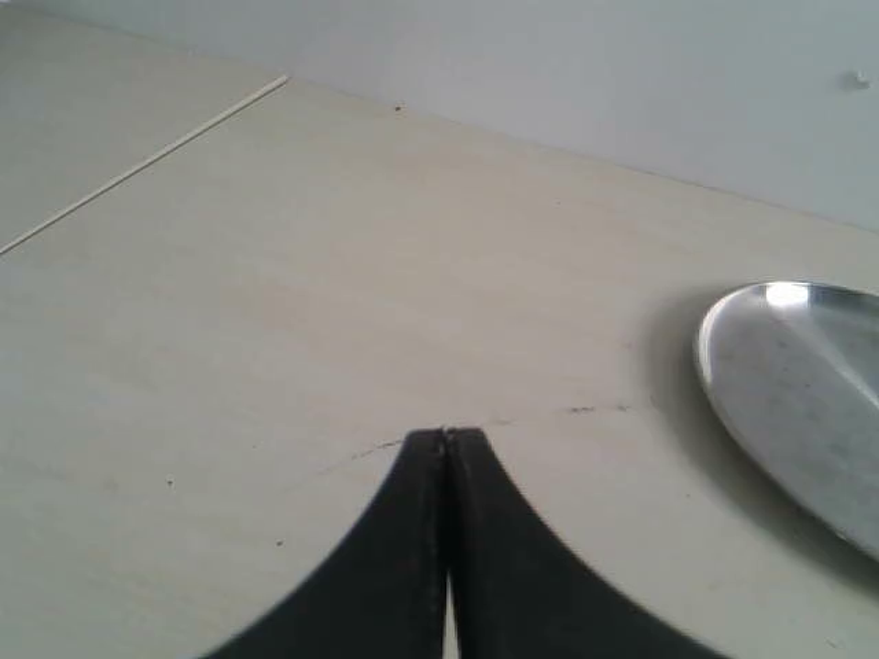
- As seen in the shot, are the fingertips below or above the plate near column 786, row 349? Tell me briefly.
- The fingertips appear below the plate near column 786, row 349 in the shot.
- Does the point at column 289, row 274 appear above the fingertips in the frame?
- Yes.
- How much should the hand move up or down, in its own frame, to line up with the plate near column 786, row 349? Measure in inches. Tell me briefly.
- Move 4.6 inches down.
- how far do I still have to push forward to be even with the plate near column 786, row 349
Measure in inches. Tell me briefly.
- It's 12.2 inches.
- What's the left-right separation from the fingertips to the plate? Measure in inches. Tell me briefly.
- Around 9.0 inches to the right.
